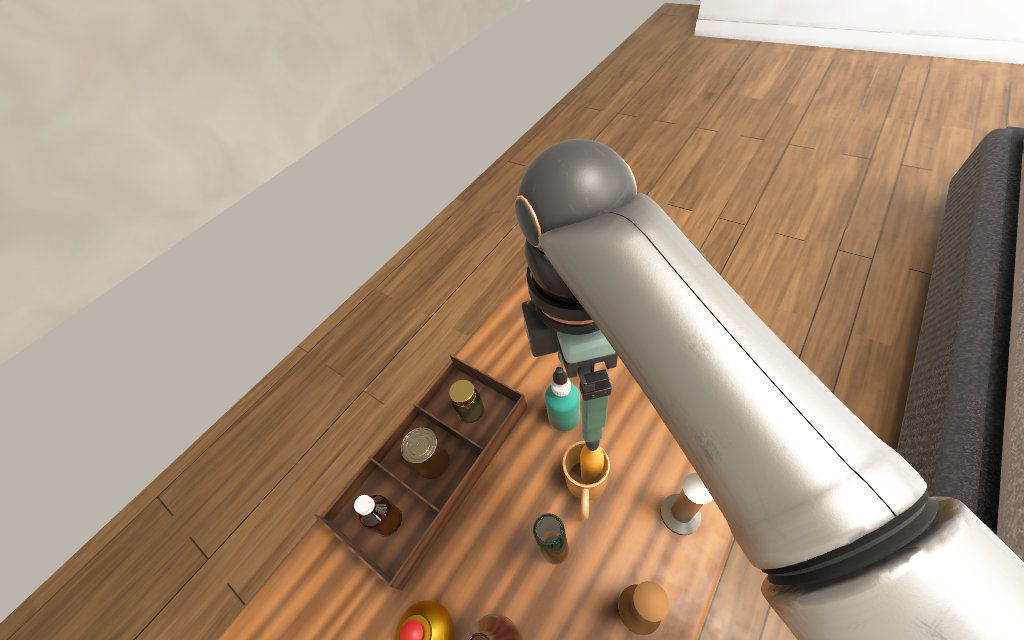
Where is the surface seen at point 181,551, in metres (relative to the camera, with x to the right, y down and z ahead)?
(-1.169, 0.819, 1.508)

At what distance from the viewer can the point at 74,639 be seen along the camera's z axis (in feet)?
4.54

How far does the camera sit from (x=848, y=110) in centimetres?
251.9

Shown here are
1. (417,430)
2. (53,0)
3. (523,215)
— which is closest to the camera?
(523,215)

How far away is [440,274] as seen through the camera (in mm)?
2169

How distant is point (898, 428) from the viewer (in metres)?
1.42

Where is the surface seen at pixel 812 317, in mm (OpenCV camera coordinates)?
(1211, -10, 1717)

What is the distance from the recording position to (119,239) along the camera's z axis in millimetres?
2430

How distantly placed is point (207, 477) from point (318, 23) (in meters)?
2.87

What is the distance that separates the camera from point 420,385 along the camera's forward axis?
5.856 ft

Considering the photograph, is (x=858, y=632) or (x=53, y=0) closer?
(x=858, y=632)

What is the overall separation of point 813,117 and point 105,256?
4.17 meters

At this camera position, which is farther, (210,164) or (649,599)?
(210,164)

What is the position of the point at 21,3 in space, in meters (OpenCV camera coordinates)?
(-2.126, -1.372, 1.847)

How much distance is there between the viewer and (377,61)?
3.31m

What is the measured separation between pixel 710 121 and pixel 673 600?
2802 mm

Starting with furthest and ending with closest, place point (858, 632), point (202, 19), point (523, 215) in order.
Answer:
point (202, 19) → point (523, 215) → point (858, 632)

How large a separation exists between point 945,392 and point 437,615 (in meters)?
1.44

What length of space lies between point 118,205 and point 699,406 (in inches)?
127.06

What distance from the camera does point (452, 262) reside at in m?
2.21

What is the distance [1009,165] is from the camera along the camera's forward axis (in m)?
1.59

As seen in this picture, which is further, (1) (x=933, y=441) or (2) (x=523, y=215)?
(1) (x=933, y=441)

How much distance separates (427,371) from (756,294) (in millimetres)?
1445
